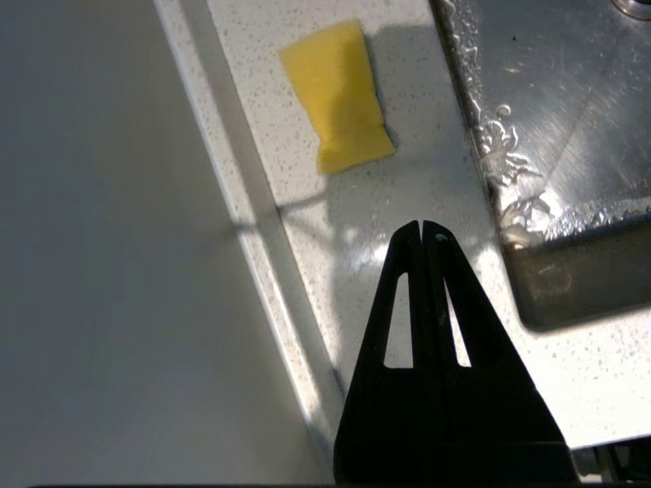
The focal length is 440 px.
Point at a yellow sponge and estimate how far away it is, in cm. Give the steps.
Position in the image: (327, 66)
Edge pixels: (316, 32), (360, 163)
Apparent size = sqrt((360 - 316)^2 + (163 - 32)^2) = 138 px
Actual size ≈ 9.6 cm
Distance from the camera = focal length * actual size / apparent size = 440 * 9.6 / 138 = 30.6 cm
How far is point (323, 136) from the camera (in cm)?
31.9
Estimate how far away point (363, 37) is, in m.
0.311
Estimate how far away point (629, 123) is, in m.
0.495
